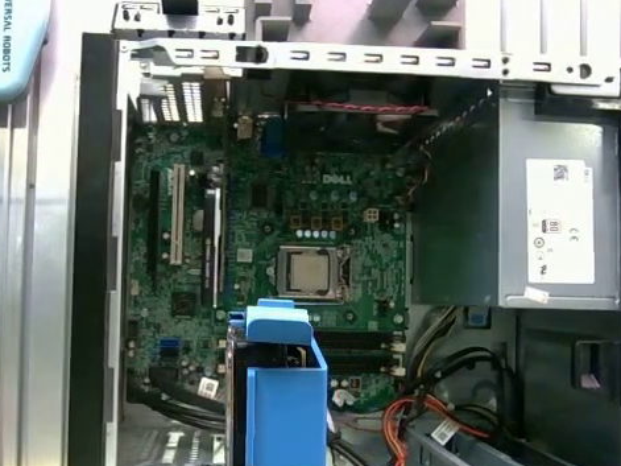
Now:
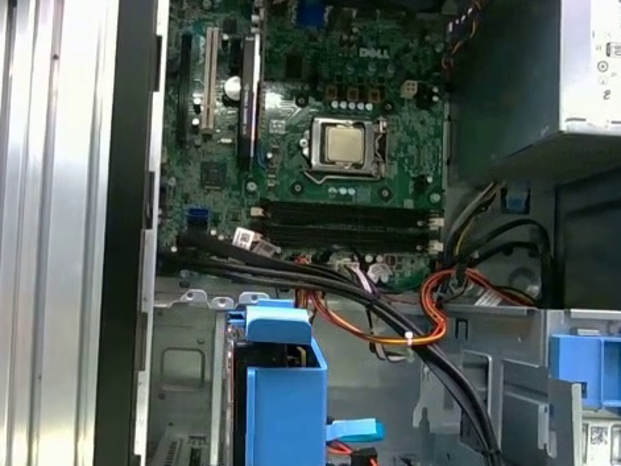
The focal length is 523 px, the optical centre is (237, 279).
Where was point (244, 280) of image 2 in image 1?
[209, 426]
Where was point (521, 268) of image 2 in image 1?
[484, 381]
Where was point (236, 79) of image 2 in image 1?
[203, 212]
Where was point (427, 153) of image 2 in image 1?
[390, 276]
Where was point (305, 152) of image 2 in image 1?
[271, 280]
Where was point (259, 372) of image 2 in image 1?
on the gripper
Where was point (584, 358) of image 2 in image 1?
out of view
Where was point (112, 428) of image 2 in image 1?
out of view
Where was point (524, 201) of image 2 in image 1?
[485, 317]
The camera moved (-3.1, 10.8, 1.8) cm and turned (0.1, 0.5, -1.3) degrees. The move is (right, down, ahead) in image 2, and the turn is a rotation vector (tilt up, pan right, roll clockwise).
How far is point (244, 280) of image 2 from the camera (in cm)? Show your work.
Match in image 1: (209, 426)
Lens distortion: small
With the camera's turn undone = (209, 426) rotated by (-0.1, -0.5, 1.3) degrees = (201, 426)
Shift in y = 426 - 280 = 146 px
Pixels from centre = 426 - 279 = 147 px
Depth = (focal length * move down - pixels from centre * move ahead) / shift = (523 * 10.8 - 147 * 1.8) / 146 = (5648.4 - 264.6) / 146 = 5383.8 / 146 = 36.9 cm
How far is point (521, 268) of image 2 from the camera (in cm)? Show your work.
Match in image 1: (484, 381)
Lens distortion: small
With the camera's turn undone = (484, 381) rotated by (-0.1, -0.5, 1.3) degrees = (476, 387)
Shift in y = 387 - 268 = 119 px
Pixels from centre = 387 - 279 = 108 px
Depth = (focal length * move down - pixels from centre * move ahead) / shift = (523 * 10.8 - 108 * 1.8) / 119 = (5648.4 - 194.4) / 119 = 5454 / 119 = 45.8 cm
